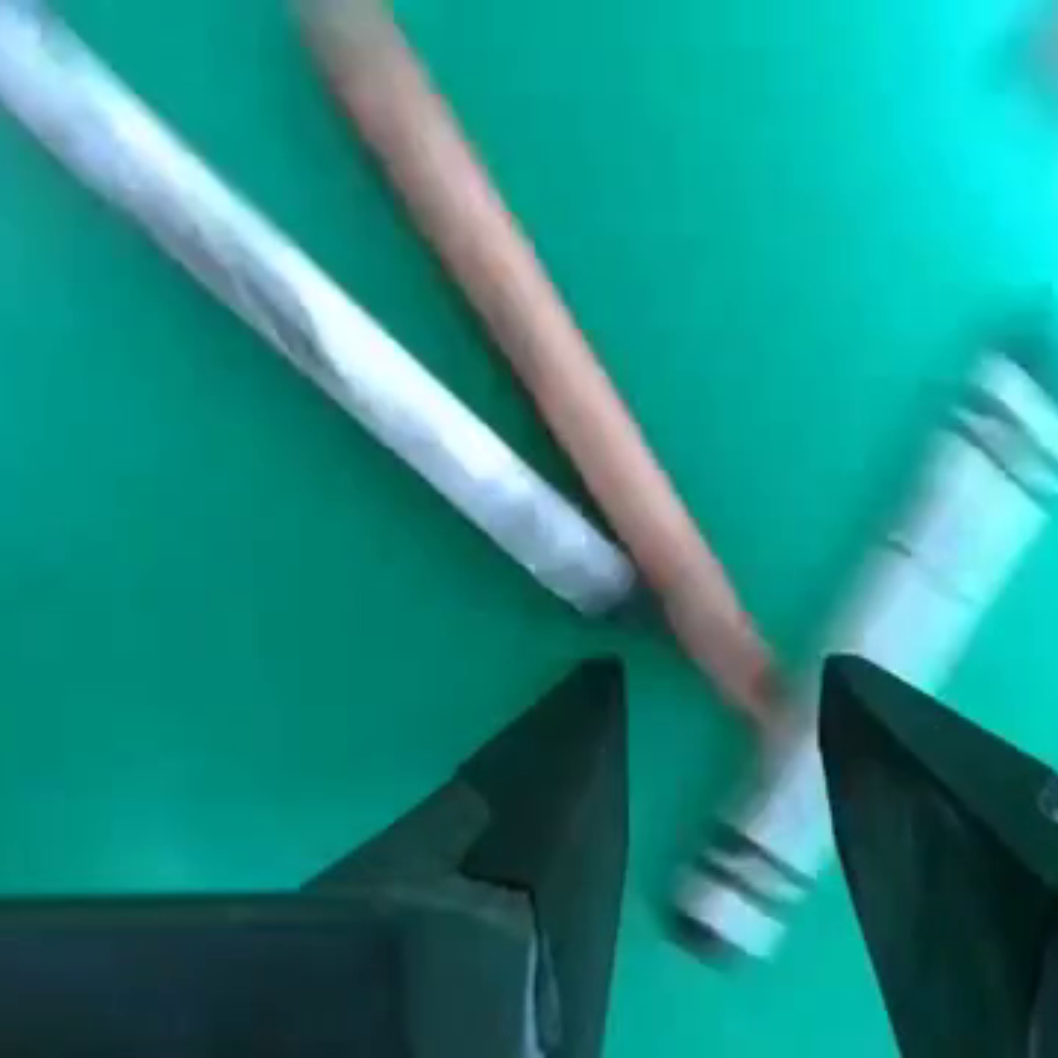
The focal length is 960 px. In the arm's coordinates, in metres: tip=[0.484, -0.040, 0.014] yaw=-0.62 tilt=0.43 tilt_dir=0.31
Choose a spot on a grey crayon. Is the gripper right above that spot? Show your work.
Grey crayon: pixel (924, 574)
Going straight down, the gripper lands at: (718, 700)
Gap right in the picture ≈ 0.025 m
Gap up in the picture ≈ 0.014 m
Picture right, in the arm's axes = (cos(yaw), sin(yaw)) = (cos(-0.62), sin(-0.62)) = (0.814, -0.581)
Picture up, in the arm's axes = (-sin(yaw), cos(yaw)) = (0.581, 0.814)
Move = gap right × picture right + gap up × picture up = 0.025 × (0.814, -0.581) + 0.014 × (0.581, 0.814) = (0.028, -0.003) m
New position = tip + move = (0.484, -0.040) + (0.028, -0.003) = (0.512, -0.043) m
Length of the move = √(0.028² + (-0.003)²) = 0.028 m
Lined up (within 0.02 m)? 0.028 ≥ 0.02, so no
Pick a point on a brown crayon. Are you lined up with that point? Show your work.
Brown crayon: pixel (542, 351)
Going straight down, the gripper lands at: (718, 700)
Gap right in the picture ≈ -0.022 m
Gap up in the picture ≈ 0.040 m
Picture right, in the arm's axes = (cos(yaw), sin(yaw)) = (cos(-0.62), sin(-0.62)) = (0.814, -0.581)
Picture up, in the arm's axes = (-sin(yaw), cos(yaw)) = (0.581, 0.814)
Move = gap right × picture right + gap up × picture up = -0.022 × (0.814, -0.581) + 0.040 × (0.581, 0.814) = (0.005, 0.045) m
New position = tip + move = (0.484, -0.040) + (0.005, 0.045) = (0.489, 0.005) m
Length of the move = √(0.005² + 0.045²) = 0.045 m
Lined up (within 0.02 m)? 0.045 ≥ 0.02, so no
